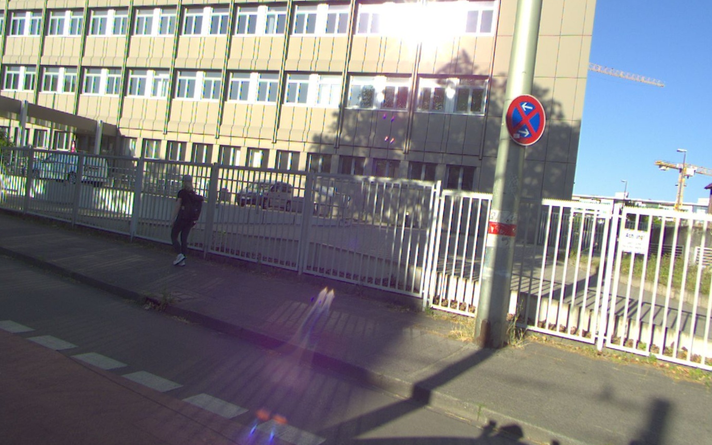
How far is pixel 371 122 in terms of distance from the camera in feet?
108

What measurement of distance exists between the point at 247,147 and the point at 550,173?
65.6 feet

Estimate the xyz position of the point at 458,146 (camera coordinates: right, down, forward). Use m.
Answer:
(6.14, -4.41, 30.81)

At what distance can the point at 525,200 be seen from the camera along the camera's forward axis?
731 cm

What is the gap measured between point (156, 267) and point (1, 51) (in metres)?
47.1

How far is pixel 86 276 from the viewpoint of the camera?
26.8 ft

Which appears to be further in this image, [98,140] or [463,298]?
[98,140]

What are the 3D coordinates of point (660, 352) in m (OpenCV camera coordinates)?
(3.93, 1.62, 6.65)

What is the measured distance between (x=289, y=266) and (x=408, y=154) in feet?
76.1

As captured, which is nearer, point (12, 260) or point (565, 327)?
point (565, 327)

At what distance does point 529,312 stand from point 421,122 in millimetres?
25397

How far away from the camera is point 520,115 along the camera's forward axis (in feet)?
20.4

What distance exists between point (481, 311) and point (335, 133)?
2670 centimetres

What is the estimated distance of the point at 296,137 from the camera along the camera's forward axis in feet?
113

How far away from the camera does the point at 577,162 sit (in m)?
28.7

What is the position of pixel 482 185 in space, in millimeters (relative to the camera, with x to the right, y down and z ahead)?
(7502, -2091, 30315)

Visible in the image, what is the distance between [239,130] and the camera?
118 ft

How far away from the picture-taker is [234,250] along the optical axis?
35.8 feet

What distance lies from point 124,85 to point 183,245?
35310mm

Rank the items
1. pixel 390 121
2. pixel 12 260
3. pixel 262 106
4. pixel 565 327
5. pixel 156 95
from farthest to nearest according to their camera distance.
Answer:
1. pixel 156 95
2. pixel 262 106
3. pixel 390 121
4. pixel 12 260
5. pixel 565 327

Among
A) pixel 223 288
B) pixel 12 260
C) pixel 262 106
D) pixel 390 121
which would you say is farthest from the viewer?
pixel 262 106

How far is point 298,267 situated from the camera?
937cm
